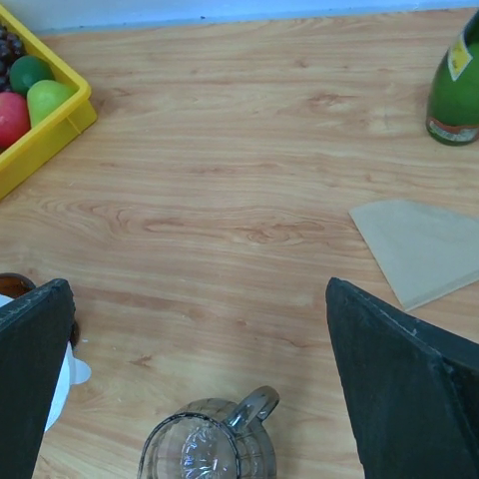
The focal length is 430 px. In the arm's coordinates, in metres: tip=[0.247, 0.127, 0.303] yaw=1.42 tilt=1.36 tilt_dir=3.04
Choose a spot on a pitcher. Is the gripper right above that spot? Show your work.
Pitcher: pixel (208, 443)
Spot straight below the gripper: (263, 384)
Error right in the picture ~ -0.041 m
Error up in the picture ~ -0.044 m
Picture right, in the arm's axes = (cos(yaw), sin(yaw)) = (cos(1.42), sin(1.42)) = (0.150, 0.989)
Picture up, in the arm's axes = (-sin(yaw), cos(yaw)) = (-0.989, 0.150)
Move = error right * picture right + error up * picture up = -0.041 * (0.150, 0.989) + (-0.044) * (-0.989, 0.150) = (0.037, -0.047) m
Goal = tip + move = (0.247, 0.127) + (0.037, -0.047) = (0.284, 0.080) m
Length of the move = sqrt(0.037**2 + (-0.047)**2) = 0.060 m
Lined up (within 0.02 m)? 0.060 >= 0.02, so no
